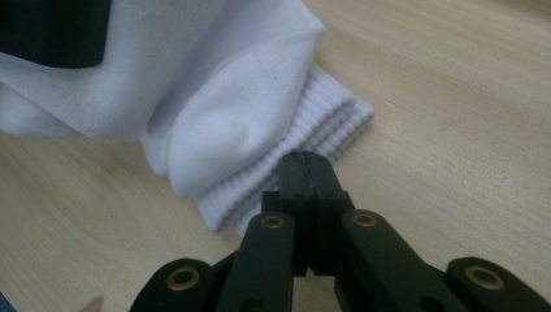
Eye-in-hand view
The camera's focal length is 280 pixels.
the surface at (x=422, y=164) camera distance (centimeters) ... 10.8
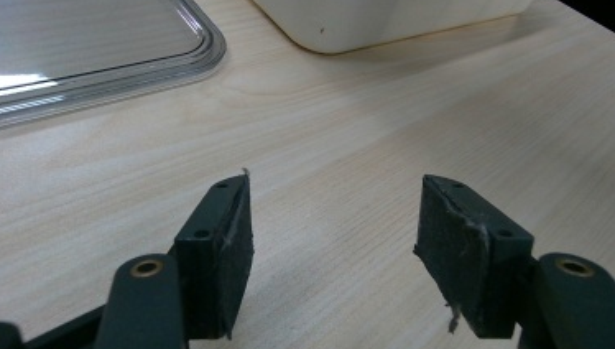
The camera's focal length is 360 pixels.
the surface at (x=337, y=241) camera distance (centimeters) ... 14.5
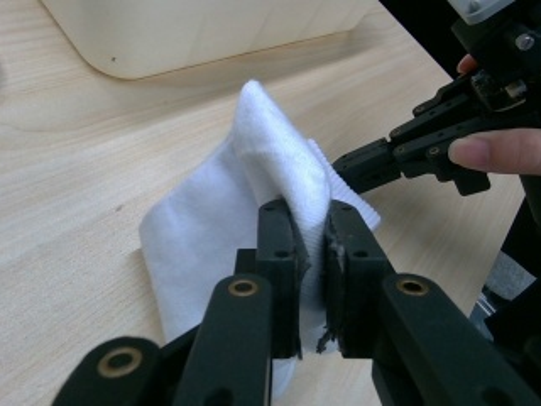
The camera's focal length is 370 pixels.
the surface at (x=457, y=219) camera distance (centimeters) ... 30.6
